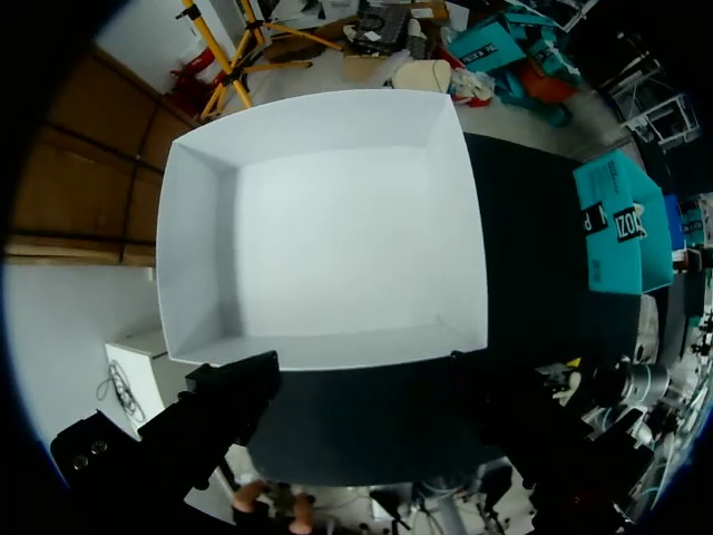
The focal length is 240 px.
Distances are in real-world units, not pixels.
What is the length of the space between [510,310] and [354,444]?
369 mm

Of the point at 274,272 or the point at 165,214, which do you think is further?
the point at 274,272

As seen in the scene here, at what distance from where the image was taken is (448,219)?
28.4cm

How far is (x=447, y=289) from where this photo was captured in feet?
1.016

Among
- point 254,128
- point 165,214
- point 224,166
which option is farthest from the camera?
point 224,166

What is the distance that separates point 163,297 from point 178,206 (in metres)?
0.126

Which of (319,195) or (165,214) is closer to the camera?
(165,214)

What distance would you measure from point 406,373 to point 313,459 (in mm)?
262

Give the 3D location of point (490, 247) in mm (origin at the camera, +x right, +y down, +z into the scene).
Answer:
(213, -43, 351)

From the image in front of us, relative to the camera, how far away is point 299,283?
1.135 feet

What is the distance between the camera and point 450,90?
932 millimetres

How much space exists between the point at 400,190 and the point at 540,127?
5.801 feet

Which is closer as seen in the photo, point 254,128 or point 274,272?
point 254,128

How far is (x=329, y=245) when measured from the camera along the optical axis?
34.6 cm

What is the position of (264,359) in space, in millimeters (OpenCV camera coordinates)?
(-41, 36, 88)

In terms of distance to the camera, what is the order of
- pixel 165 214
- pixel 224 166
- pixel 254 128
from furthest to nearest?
pixel 224 166, pixel 254 128, pixel 165 214

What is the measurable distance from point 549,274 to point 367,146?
41.4 cm

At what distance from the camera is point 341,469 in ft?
1.140

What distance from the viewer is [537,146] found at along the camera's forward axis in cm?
112.6

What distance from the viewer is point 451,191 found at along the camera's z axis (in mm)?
260

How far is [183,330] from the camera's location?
0.810ft

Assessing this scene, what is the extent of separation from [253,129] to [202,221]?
16.4cm

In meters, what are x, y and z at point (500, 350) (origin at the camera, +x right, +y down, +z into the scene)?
(0.245, 0.137, 0.352)
